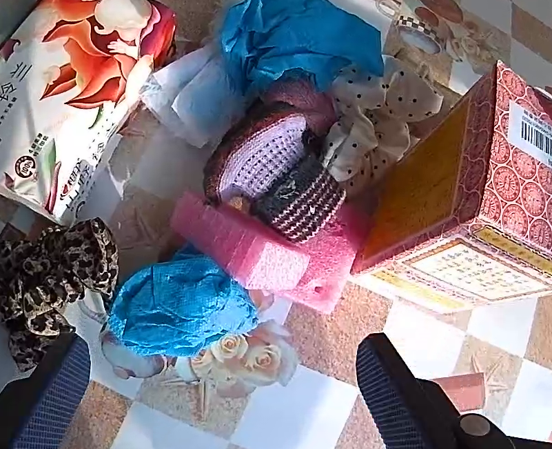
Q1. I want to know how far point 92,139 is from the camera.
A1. 21.7 cm

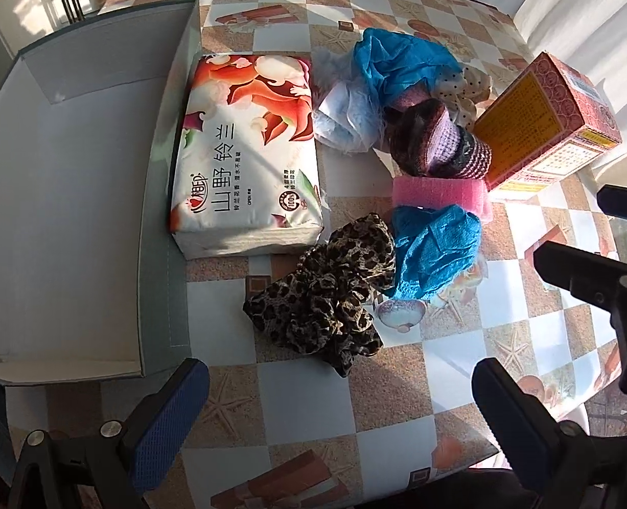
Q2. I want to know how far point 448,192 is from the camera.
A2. 23.0 cm

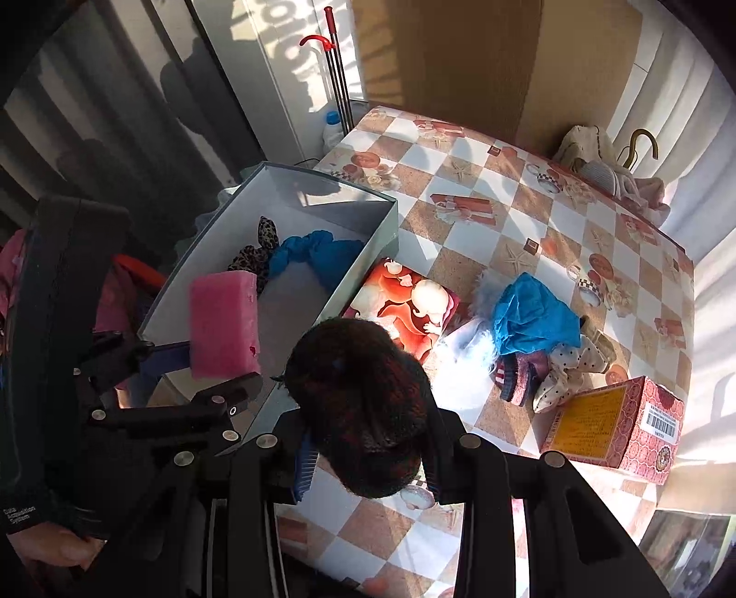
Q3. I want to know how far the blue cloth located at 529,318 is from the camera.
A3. 23.7 cm

